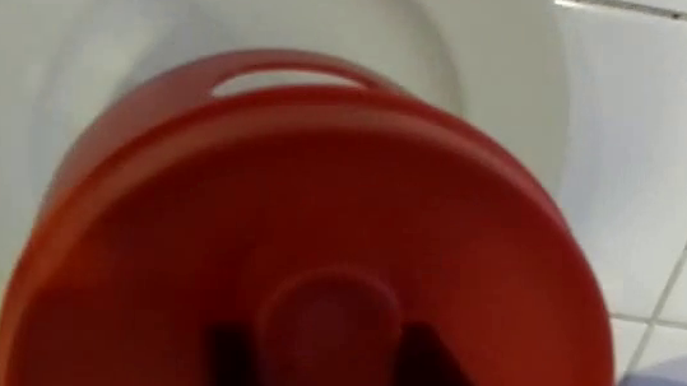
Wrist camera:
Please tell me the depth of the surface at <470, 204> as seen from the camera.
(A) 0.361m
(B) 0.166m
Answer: B
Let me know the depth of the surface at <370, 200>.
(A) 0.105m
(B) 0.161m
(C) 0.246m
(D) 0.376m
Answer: B
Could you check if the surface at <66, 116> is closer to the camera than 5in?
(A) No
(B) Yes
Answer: A
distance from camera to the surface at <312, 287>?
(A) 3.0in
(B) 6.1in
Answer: B
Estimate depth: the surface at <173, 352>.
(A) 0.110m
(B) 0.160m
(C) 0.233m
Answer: B
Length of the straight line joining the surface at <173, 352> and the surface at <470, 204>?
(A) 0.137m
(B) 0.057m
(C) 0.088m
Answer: B
